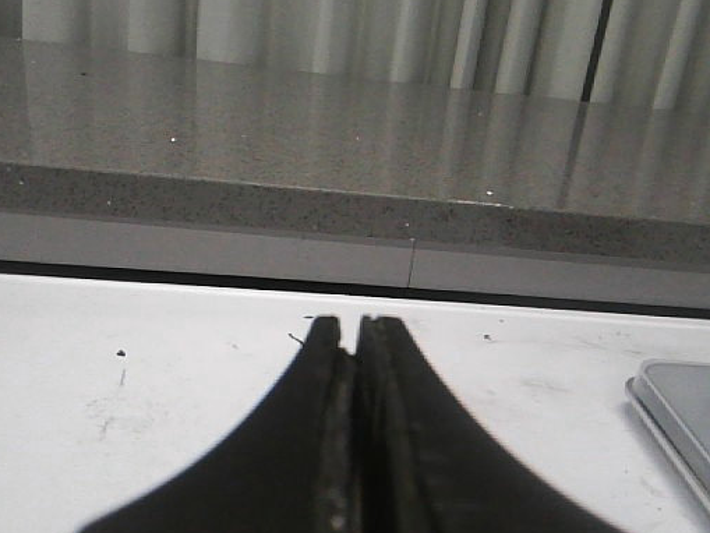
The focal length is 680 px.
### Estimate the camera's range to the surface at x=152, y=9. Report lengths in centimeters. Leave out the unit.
106.9

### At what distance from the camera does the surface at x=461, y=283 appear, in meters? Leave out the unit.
0.617

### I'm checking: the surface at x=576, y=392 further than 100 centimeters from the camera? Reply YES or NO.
NO.

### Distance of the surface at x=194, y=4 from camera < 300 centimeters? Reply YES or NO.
YES.

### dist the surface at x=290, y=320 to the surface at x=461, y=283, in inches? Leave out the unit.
6.4

